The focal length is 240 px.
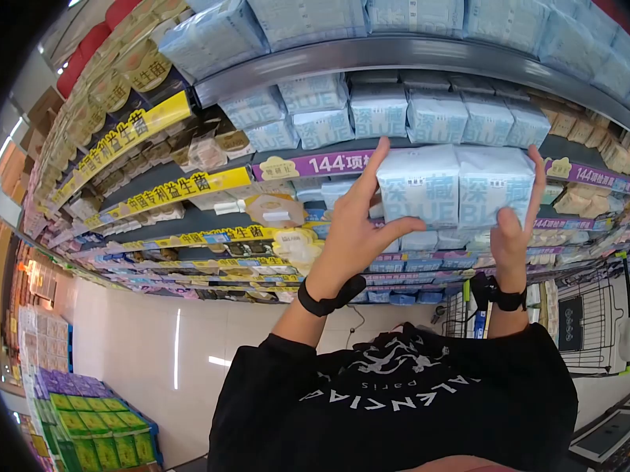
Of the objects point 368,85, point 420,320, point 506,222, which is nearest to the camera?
point 506,222

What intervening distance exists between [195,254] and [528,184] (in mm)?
1227

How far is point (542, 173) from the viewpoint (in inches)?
6.86

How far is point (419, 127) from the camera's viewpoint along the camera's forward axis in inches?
12.65

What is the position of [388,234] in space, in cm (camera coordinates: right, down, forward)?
(8.1, -0.3, 26.0)

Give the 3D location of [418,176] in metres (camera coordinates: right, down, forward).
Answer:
(0.097, -0.059, 0.212)

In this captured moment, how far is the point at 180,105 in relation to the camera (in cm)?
27.1

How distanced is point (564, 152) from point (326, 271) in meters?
0.627

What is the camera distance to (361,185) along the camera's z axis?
0.823ft

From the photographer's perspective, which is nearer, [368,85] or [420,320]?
[368,85]

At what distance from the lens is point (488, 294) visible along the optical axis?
1.008 ft

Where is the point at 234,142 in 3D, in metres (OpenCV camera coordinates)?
(-0.154, -0.177, 0.415)

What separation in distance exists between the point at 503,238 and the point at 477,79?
1.130 feet

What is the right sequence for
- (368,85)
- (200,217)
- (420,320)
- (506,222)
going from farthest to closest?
(420,320)
(200,217)
(368,85)
(506,222)

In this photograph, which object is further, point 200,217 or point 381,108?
point 200,217

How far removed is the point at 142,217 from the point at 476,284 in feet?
3.563

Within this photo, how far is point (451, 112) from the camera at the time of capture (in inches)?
11.24

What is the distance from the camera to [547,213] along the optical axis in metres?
0.481

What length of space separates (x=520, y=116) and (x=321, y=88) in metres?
0.333

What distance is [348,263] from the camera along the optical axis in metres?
0.285

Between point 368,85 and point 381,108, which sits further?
point 368,85

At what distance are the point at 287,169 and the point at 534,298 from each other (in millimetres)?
1205

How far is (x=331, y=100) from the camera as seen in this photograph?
309 mm
